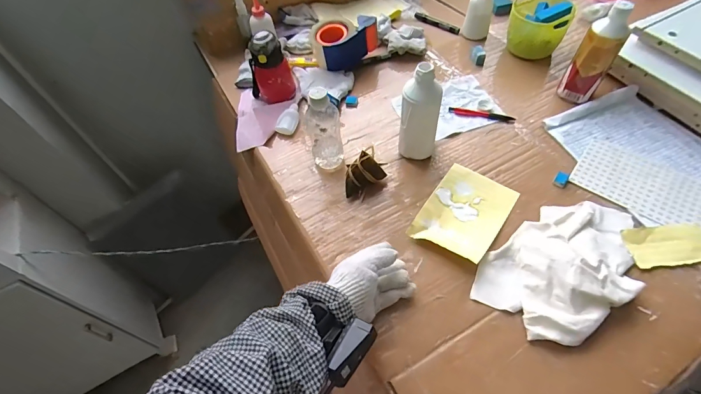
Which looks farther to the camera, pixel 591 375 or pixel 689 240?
pixel 689 240

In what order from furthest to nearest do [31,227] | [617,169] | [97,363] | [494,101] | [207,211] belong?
[207,211] → [97,363] → [31,227] → [494,101] → [617,169]

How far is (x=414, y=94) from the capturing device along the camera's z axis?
0.568m

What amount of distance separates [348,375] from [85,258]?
86.5cm

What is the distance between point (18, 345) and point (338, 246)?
88.1 cm

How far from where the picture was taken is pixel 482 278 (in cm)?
54.2

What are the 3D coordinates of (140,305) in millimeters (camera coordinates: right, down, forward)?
(-719, 372, 1226)

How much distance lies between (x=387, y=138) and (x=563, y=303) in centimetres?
41.2

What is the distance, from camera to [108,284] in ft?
3.415

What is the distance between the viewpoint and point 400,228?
60.4 cm

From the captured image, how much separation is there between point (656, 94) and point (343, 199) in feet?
2.141

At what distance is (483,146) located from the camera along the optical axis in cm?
68.7

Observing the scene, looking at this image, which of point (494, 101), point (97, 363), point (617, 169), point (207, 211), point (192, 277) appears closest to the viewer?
point (617, 169)

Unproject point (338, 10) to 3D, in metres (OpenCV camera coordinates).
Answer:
(-0.035, -0.519, 0.996)

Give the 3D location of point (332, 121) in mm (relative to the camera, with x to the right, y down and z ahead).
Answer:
(-30, -127, 600)

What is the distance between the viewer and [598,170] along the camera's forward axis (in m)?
0.641

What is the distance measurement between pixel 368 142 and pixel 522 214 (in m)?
0.311

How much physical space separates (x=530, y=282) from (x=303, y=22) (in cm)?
84.3

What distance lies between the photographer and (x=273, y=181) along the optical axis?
689 millimetres

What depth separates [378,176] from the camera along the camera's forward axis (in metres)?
0.638

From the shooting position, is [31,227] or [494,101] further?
[31,227]

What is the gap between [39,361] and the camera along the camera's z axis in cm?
94.9

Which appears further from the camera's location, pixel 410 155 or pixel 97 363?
pixel 97 363
